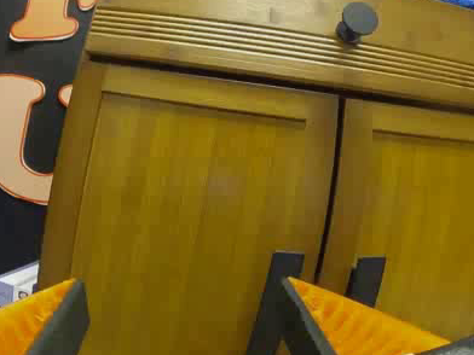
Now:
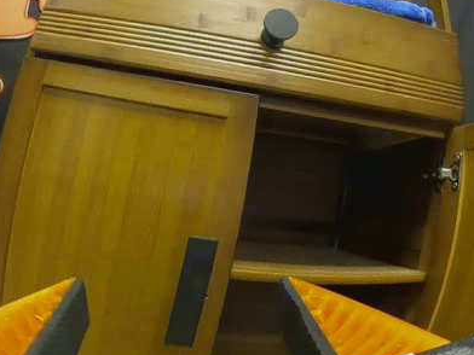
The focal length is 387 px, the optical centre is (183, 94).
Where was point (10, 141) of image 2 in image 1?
[70, 152]
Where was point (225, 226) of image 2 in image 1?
[307, 236]
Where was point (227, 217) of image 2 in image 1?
[310, 227]
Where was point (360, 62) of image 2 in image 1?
[436, 56]
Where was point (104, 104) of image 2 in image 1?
[173, 109]
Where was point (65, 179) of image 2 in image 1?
[133, 193]
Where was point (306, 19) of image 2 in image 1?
[381, 12]
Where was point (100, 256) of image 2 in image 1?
[174, 274]
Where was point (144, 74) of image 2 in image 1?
[214, 75]
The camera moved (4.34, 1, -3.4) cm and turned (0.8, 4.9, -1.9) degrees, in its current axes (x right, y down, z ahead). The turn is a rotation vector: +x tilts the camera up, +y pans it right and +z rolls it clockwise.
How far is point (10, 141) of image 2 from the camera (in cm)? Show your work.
In image 1: (70, 152)
Lens distortion: too large to triangulate
Estimated depth ≈ 40.6 cm
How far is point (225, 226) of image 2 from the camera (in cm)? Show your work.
In image 1: (307, 236)
Lens distortion: too large to triangulate
Estimated depth ≈ 39.7 cm
